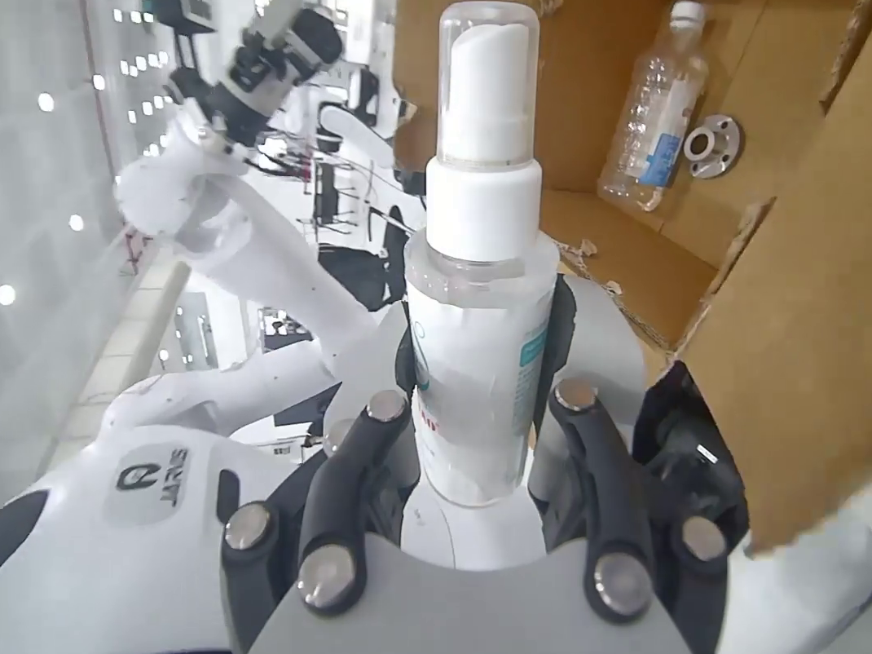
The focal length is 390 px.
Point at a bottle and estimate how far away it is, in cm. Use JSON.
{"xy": [478, 267], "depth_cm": 9.4}
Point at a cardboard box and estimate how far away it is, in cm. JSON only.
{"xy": [844, 336], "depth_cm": 11.5}
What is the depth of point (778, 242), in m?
0.163
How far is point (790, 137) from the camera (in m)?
0.288
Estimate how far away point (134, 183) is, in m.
0.387
